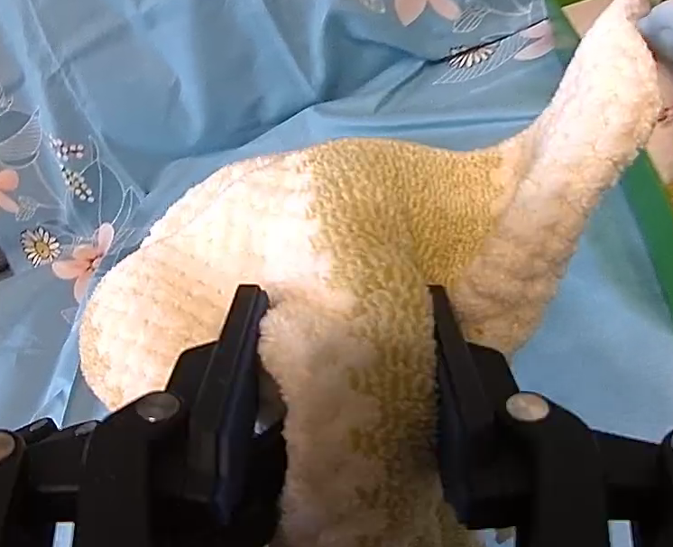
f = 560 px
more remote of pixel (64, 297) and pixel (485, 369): Pixel (64, 297).
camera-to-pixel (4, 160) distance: 62 cm.
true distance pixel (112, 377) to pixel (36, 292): 61 cm.
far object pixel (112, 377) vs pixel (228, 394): Pixel (112, 377).
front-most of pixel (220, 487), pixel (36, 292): Pixel (220, 487).
